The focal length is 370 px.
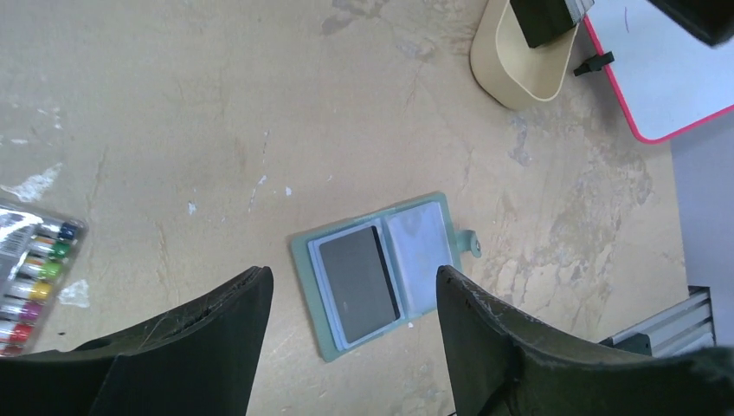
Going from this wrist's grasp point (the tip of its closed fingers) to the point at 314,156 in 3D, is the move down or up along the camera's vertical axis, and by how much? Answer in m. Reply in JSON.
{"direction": "up", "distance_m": 0.070}

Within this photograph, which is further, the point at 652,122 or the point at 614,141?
the point at 614,141

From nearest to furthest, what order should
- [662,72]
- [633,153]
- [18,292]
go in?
[18,292], [662,72], [633,153]

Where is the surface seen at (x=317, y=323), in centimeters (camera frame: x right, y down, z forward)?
(-4.4, 8.9, 29.7)

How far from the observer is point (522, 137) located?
1.393ft

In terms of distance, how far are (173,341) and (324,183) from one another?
241 millimetres

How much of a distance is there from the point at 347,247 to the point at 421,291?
0.275 feet

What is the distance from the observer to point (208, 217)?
0.267m

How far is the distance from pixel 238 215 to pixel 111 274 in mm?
88

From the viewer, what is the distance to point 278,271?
288 mm

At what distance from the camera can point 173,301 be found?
25.4cm

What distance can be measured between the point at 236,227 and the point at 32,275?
4.61 inches

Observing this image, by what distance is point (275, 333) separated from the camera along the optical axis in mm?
285

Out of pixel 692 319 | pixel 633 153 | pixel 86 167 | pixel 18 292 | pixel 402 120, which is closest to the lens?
pixel 18 292

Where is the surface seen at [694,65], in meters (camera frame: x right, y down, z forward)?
(0.379, -0.172, 0.434)

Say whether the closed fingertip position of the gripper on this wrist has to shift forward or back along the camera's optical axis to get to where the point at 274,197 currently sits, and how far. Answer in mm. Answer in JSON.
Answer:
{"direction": "forward", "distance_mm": 142}

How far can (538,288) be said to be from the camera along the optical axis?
0.425 meters

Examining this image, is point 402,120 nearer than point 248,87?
No

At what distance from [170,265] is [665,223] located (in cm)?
66.7

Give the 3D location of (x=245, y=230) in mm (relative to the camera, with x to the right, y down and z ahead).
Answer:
(-95, 14, 279)

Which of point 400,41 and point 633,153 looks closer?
point 400,41

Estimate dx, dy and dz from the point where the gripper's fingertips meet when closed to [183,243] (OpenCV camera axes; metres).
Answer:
(-0.125, -0.002, 0.110)

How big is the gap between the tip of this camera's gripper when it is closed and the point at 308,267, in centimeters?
15.6

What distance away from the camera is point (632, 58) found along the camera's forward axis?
0.444 m

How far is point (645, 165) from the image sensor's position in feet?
1.796

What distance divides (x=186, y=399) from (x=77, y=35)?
266mm

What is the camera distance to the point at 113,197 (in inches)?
9.48
